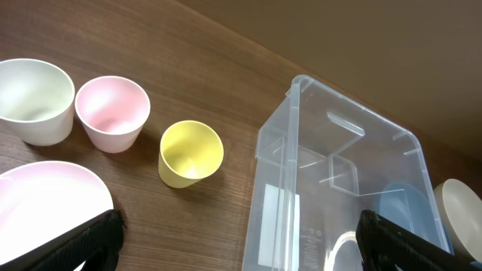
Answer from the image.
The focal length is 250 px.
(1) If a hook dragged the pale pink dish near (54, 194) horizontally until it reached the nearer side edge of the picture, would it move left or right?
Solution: left
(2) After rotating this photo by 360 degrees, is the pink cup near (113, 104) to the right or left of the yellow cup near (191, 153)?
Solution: left
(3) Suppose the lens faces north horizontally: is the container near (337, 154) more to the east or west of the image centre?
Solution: east
